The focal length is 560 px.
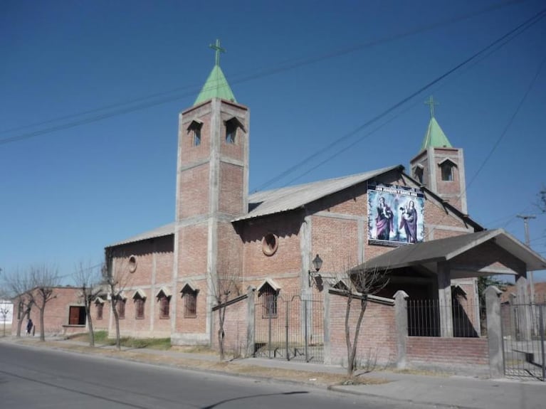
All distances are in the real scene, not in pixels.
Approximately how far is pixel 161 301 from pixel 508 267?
21.3 meters

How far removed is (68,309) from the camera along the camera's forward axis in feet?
168

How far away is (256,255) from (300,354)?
7436 mm

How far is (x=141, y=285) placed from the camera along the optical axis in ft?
123

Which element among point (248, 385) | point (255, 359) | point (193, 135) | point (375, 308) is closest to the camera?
point (248, 385)

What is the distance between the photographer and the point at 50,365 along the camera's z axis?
20062 mm

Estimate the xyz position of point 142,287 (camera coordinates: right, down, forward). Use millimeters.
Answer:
(-8711, 5492, 37438)

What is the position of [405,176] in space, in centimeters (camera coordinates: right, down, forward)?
(695, -149, 2955)

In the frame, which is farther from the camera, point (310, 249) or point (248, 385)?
point (310, 249)

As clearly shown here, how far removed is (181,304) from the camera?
3011cm

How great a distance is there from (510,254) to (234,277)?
43.5 ft

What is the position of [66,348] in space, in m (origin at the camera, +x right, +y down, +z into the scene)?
(-11.29, 7.91, 30.80)

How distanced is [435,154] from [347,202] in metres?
11.2

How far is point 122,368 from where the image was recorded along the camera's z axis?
20469 mm

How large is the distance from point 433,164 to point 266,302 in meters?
15.3

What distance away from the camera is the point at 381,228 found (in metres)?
28.3

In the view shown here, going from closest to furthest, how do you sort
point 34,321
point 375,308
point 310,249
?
point 375,308
point 310,249
point 34,321

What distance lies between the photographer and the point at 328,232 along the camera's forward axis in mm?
26438

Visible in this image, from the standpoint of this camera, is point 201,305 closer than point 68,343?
Yes

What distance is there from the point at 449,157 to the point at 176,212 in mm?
17566

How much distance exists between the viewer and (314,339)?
2441cm

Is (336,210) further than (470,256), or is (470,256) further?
(336,210)

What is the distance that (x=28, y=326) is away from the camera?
4906 centimetres
